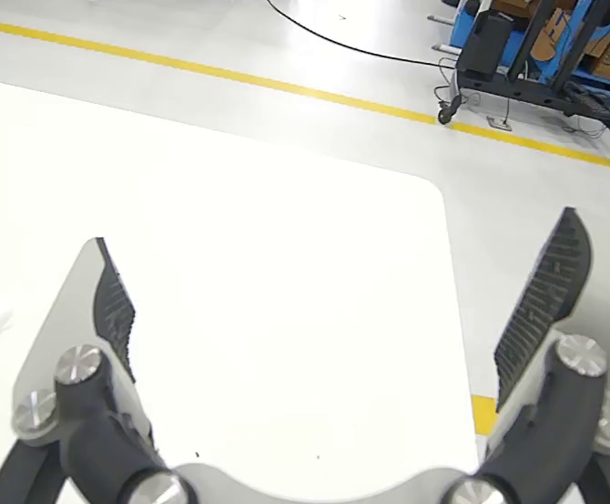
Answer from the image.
Operator: Camera-to-pixel x=472, y=58 range? Use feet. No need to be exact. Tell me briefly.
Robot: Seen from the camera, pixel x=472, y=58 lies at a depth of 7 feet.
Operator: What's the distance to pixel x=217, y=100 from the camera position? Use feet. No need to be exact. Tell me briefly.
Robot: Relative to the camera, pixel x=217, y=100 sits at a depth of 6 feet.
Operator: how far between pixel x=270, y=242 and pixel x=470, y=156
Use feet. No need to be exact. Tell me briefly.
Robot: Going straight from pixel x=270, y=242 to pixel x=470, y=156 covers 6 feet.
